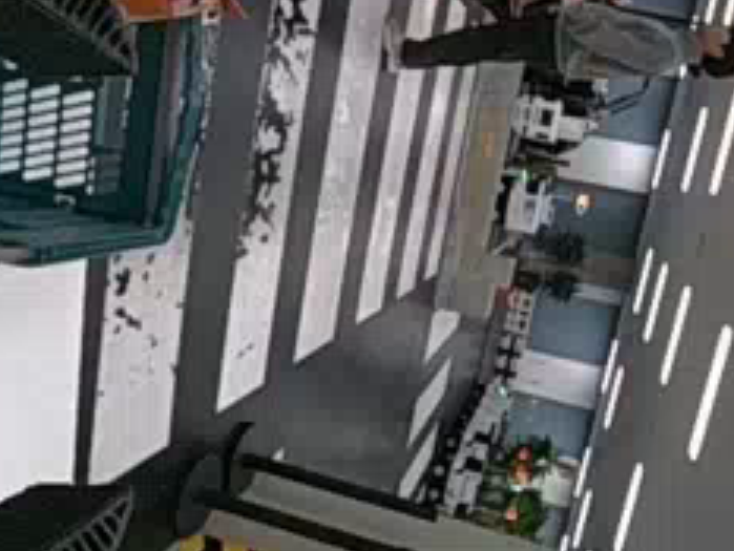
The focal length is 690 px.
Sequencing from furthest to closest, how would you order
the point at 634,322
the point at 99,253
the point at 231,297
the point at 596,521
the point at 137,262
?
the point at 634,322
the point at 596,521
the point at 231,297
the point at 137,262
the point at 99,253

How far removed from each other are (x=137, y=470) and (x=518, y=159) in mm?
7975

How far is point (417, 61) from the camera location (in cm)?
380.3

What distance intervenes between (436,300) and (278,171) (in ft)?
13.794

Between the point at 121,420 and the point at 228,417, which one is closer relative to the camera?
the point at 121,420

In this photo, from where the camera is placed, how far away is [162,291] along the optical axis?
2.138 m

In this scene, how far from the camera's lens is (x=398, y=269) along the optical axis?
499.9 cm

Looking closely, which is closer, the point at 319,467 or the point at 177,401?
the point at 177,401

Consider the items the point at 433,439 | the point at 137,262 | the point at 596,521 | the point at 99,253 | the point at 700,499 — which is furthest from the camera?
the point at 596,521

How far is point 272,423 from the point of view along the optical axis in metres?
3.281

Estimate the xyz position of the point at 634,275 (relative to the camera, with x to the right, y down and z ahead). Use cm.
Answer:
(539.7, 0.4, 1354.6)

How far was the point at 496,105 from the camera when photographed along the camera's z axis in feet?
23.082

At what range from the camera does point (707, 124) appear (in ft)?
29.984

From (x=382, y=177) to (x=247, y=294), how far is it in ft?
5.516

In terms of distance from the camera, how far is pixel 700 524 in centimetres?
528.6

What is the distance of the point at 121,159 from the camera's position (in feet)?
1.528

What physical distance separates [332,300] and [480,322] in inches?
305.28

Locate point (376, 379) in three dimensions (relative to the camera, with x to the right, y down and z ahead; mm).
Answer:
(75, 776, 5090)

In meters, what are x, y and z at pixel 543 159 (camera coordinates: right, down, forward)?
(2.589, -1.708, 9.931)

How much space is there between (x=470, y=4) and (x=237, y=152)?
3693 millimetres

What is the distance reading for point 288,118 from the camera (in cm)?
270.5

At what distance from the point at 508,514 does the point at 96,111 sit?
434.06 inches

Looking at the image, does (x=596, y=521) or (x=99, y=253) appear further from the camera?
(x=596, y=521)
